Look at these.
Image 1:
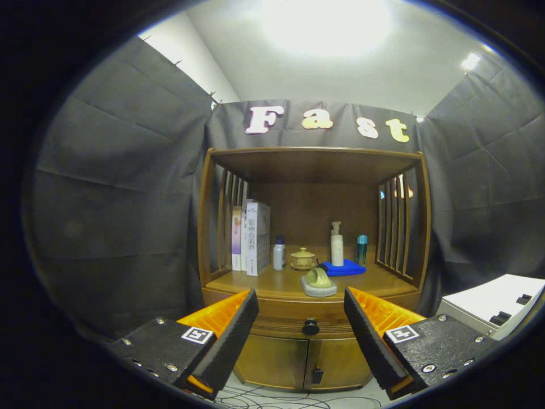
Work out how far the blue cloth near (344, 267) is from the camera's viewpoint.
541 millimeters
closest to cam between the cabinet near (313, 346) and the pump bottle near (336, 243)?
The cabinet
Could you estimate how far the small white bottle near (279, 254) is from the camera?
588 millimeters
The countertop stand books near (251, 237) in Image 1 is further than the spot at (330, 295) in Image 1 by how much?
171 millimeters
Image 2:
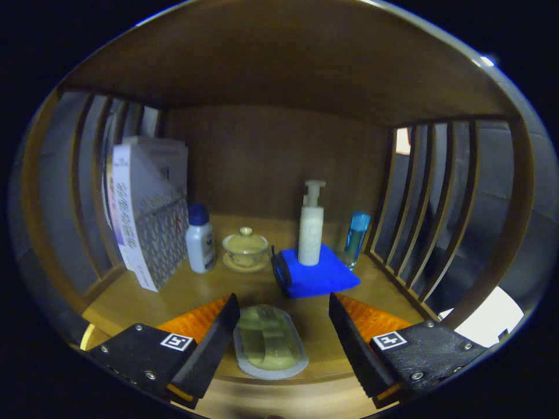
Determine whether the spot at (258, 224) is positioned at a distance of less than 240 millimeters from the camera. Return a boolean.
False
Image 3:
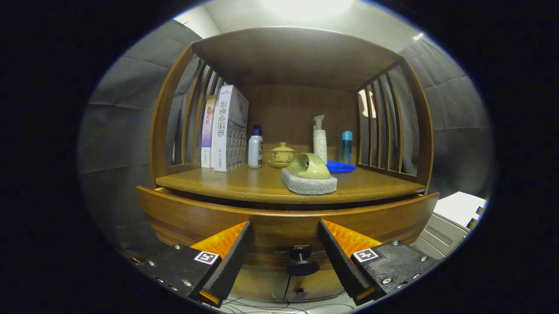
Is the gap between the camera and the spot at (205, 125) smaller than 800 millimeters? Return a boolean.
True
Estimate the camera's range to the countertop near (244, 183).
239 millimeters
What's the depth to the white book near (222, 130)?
307 millimeters
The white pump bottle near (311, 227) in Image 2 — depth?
338 millimeters
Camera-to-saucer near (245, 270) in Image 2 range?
317 millimeters
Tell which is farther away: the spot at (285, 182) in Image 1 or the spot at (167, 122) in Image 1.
The spot at (167, 122) in Image 1
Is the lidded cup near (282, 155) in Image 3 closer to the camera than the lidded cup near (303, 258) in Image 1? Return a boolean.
True
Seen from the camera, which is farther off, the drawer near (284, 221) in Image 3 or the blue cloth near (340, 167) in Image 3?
The blue cloth
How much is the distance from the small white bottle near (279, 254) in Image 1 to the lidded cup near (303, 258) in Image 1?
81 millimeters
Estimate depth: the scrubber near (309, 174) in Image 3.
201 millimeters
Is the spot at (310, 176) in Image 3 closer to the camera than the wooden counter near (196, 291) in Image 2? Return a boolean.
True
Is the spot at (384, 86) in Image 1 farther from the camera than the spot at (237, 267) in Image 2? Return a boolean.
True
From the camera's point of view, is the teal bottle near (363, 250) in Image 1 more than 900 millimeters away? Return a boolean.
False
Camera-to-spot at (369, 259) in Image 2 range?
410 millimeters
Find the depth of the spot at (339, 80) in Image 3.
414 millimeters
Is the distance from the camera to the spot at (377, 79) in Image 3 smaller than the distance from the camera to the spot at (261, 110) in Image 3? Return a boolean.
True
